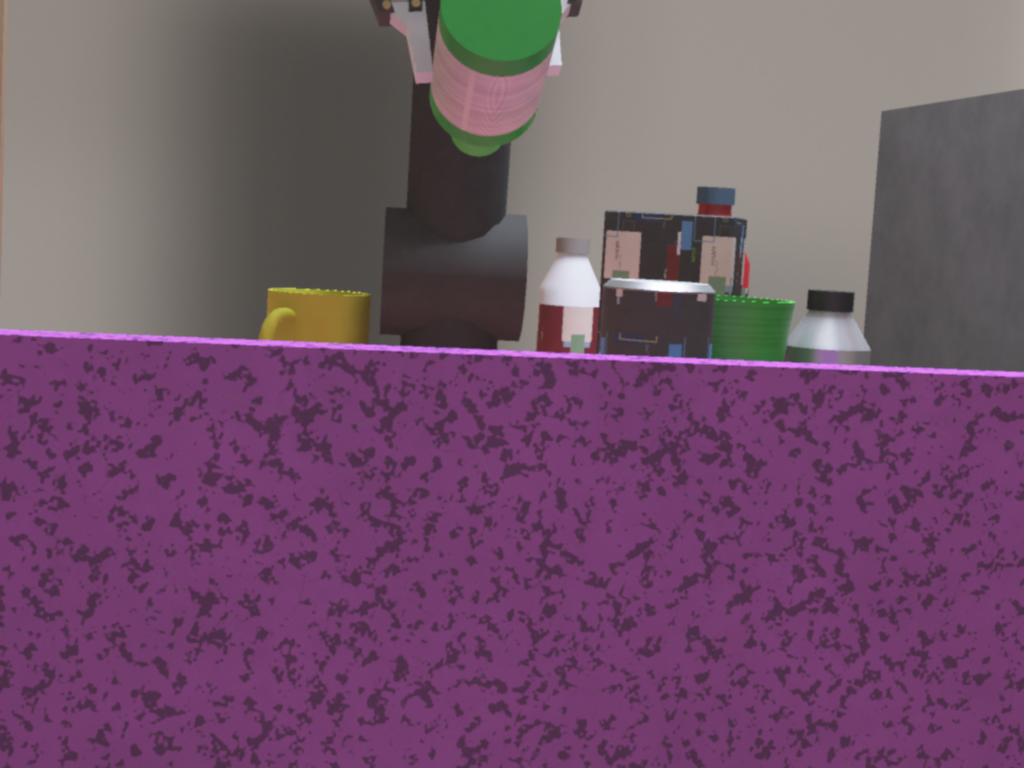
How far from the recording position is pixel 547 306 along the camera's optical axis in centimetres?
131.7

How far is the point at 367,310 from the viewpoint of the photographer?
1142 millimetres

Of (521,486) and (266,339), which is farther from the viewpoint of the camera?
(266,339)

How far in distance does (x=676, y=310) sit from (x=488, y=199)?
26.0cm

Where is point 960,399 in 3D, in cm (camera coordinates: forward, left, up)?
(52.1, -15.4, -0.5)

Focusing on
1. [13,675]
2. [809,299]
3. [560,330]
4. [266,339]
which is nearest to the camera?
[13,675]

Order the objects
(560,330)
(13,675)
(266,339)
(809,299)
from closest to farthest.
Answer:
(13,675) < (809,299) < (266,339) < (560,330)

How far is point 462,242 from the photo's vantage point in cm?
108.2

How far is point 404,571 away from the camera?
19.27 inches

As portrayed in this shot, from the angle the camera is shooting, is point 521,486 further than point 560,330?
No

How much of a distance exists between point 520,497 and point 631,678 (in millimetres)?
73

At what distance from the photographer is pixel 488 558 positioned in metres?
0.495

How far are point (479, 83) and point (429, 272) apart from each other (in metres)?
0.352

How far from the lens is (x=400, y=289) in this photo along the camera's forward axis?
1.077m

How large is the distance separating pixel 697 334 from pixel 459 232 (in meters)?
0.264

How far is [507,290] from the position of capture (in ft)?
3.551

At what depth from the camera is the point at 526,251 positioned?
1.084m

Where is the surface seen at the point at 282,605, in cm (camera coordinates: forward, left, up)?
(48.3, 7.3, -7.0)

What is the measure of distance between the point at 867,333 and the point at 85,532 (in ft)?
4.963

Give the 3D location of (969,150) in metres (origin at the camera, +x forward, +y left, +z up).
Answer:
(1.632, -0.492, 0.251)

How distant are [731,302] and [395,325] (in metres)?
0.283

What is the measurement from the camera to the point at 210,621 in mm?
479

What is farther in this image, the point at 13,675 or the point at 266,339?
the point at 266,339
